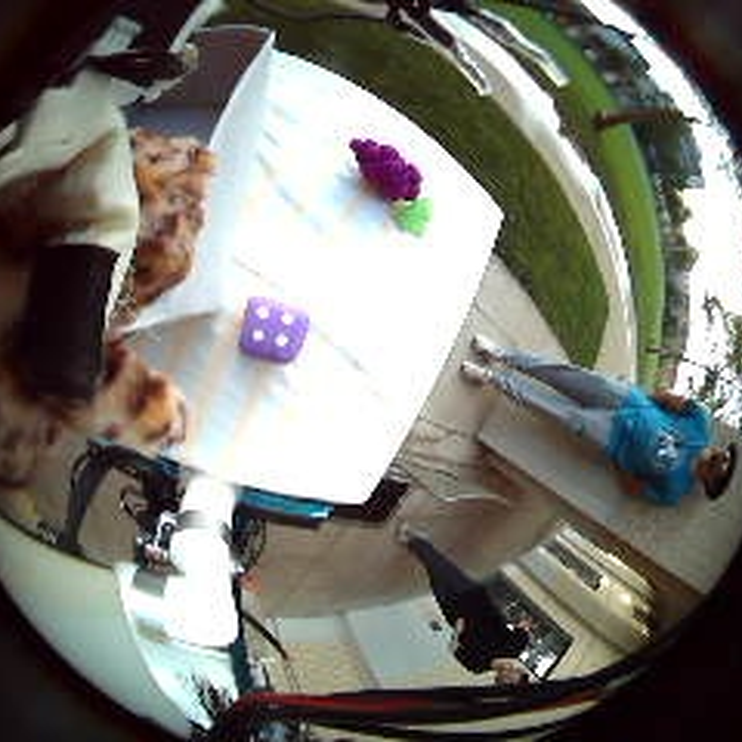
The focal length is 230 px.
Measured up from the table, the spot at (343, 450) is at 0.000 m.
